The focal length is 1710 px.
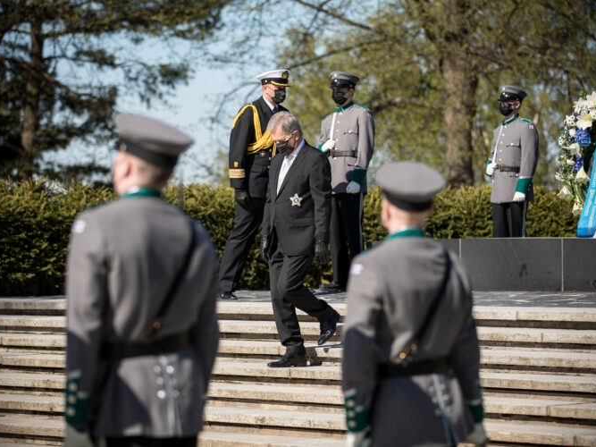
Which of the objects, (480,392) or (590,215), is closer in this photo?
(480,392)

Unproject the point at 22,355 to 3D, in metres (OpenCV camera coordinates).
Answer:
(-2.53, 1.21, 15.75)

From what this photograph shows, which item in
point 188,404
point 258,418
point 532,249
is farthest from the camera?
point 532,249

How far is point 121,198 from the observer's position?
248 inches

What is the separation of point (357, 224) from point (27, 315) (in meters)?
3.93

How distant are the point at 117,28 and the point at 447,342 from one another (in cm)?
3342

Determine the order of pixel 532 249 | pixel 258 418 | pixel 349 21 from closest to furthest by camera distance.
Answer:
pixel 258 418 → pixel 532 249 → pixel 349 21

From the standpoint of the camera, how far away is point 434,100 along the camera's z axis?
38.9 m

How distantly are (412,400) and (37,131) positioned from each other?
3502 centimetres

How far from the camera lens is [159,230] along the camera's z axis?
6156 millimetres

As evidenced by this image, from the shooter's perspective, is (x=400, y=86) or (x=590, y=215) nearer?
(x=590, y=215)

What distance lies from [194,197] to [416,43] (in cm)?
1241

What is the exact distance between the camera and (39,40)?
130ft

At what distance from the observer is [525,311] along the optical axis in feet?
46.7

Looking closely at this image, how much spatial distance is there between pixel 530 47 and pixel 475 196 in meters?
9.98

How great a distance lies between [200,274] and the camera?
6.34 metres

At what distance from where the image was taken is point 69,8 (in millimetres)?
36862

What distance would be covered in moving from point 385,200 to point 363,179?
12.4 metres

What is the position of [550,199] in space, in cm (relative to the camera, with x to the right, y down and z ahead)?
(377, -35, 2552)

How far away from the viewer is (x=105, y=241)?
597 centimetres

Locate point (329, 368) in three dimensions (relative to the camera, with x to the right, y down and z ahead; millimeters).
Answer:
(248, 1150, 13566)

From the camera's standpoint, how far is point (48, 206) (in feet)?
69.5

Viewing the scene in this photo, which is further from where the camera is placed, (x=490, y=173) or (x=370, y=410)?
(x=490, y=173)
